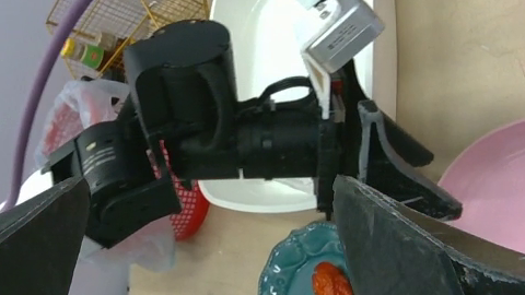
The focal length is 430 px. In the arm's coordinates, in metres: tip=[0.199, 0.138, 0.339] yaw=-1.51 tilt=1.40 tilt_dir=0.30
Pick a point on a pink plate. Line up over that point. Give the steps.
Pink plate: pixel (501, 178)
Where the gripper would land: right of the picture
Gap right in the picture ≈ -0.019 m
Gap up in the picture ≈ 0.066 m
Picture right, in the arm's axes = (cos(yaw), sin(yaw)) = (cos(-1.51), sin(-1.51)) = (0.061, -0.998)
Picture up, in the arm's axes = (-sin(yaw), cos(yaw)) = (0.998, 0.061)
Move = gap right * picture right + gap up * picture up = -0.019 * (0.061, -0.998) + 0.066 * (0.998, 0.061) = (0.065, 0.023) m
Target = tip + move = (0.199, 0.138) + (0.065, 0.023) = (0.264, 0.161) m
Distance to move = sqrt(0.065^2 + 0.023^2) = 0.069 m
Lined up before the move (within 0.02 m)? 0.069 >= 0.02, so no
